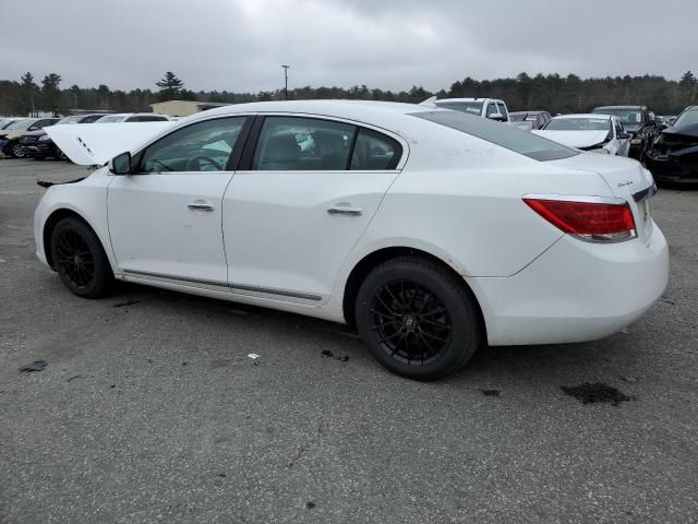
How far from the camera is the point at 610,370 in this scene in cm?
331

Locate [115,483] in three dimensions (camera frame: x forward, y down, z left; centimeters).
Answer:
(236, 92, 98)

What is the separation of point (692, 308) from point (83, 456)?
164 inches

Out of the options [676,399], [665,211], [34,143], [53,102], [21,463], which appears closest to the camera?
[21,463]

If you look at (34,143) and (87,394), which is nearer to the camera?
(87,394)

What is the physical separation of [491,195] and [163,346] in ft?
7.66

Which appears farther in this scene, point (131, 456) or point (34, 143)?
point (34, 143)

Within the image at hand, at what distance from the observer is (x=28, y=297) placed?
4770 millimetres

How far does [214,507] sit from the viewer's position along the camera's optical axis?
87.0 inches

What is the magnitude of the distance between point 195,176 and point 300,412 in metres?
1.80

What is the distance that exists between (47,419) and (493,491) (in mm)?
2186

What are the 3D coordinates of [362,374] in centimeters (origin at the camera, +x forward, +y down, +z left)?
(330, 66, -8)

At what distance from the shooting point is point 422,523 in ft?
6.91

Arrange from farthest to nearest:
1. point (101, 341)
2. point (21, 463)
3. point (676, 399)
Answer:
point (101, 341) > point (676, 399) > point (21, 463)

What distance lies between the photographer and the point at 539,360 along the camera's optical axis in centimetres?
347

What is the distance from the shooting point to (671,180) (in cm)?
1034

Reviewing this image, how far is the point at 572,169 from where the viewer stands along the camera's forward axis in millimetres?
2838

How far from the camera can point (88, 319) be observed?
4242 millimetres

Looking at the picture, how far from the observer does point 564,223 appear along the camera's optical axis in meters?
2.67

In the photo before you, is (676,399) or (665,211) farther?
(665,211)

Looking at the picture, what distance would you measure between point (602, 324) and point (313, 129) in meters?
1.97

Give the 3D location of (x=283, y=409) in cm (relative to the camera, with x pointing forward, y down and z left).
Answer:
(292, 77, 34)

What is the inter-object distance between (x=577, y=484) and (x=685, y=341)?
189 cm
